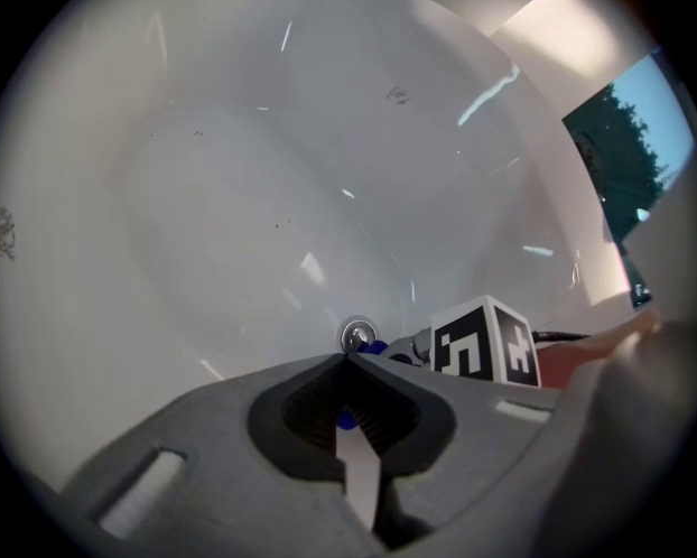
Question: How far does the bathtub @ <269, 192> lie from the point of view of this shot? Use centimetres.
Answer: It's 27.3 centimetres away.

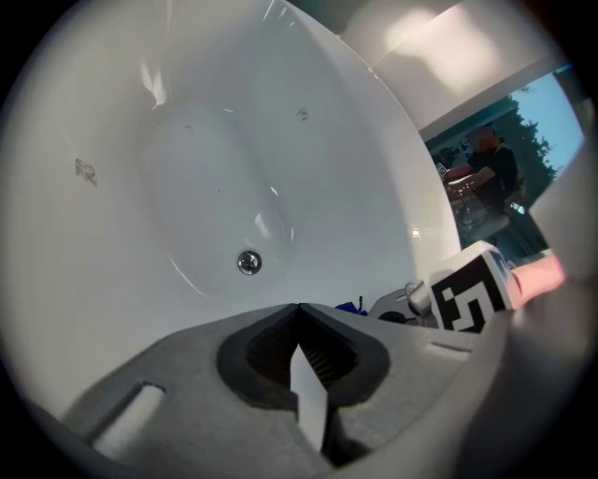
Question: How far does the spot at pixel <265, 292> lie from the point of view of this shot? Use centimetres.
Answer: It's 38.1 centimetres away.

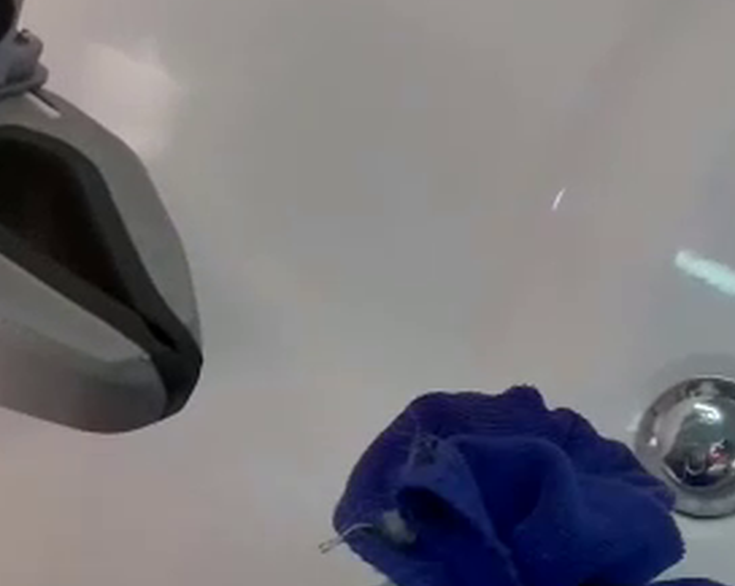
Question: How far does the spot at pixel <428, 530> lie from the point of view of this shot? Use centimetres.
Answer: It's 8.3 centimetres away.

